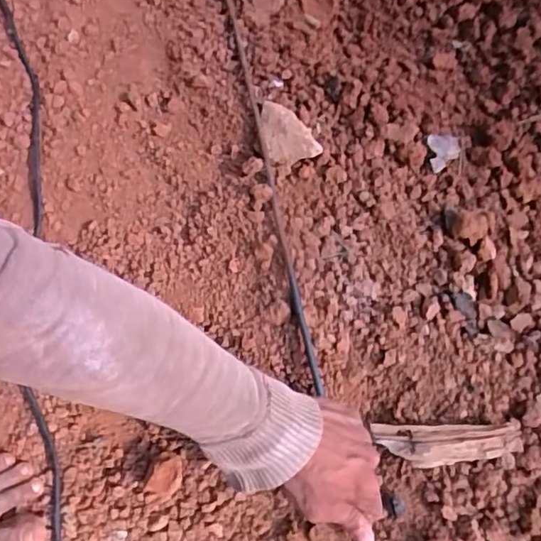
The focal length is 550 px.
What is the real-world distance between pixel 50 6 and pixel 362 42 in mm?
414

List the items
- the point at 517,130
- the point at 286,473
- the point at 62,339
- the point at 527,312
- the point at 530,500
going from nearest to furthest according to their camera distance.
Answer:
the point at 62,339 < the point at 286,473 < the point at 530,500 < the point at 527,312 < the point at 517,130

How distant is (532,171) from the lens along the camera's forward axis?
0.672 metres

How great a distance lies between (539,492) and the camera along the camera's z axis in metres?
0.540

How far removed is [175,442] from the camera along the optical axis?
1.732 ft

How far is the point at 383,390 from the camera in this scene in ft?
1.892

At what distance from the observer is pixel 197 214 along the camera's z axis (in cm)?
62.8

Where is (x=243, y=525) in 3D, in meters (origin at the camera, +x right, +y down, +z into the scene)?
(-0.025, 0.236, 0.511)

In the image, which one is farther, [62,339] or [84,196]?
[84,196]

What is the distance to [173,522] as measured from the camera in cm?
50.8

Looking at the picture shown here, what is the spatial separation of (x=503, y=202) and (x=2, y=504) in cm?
61.9

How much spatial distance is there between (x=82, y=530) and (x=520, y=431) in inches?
17.00

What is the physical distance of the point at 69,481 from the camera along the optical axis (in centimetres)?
51.5

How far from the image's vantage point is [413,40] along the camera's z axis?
728 millimetres

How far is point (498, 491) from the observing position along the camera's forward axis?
1.768 feet

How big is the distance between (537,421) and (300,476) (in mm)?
266

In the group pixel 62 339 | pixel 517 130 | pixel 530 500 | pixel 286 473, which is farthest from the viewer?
pixel 517 130

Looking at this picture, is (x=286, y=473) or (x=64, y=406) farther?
(x=64, y=406)

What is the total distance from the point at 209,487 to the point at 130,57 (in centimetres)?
53.1

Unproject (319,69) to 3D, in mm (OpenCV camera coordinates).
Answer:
(59, -247, 690)

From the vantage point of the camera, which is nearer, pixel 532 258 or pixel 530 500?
pixel 530 500

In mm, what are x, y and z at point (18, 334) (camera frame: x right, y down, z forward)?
(-154, 39, 329)

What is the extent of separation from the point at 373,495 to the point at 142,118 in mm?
489
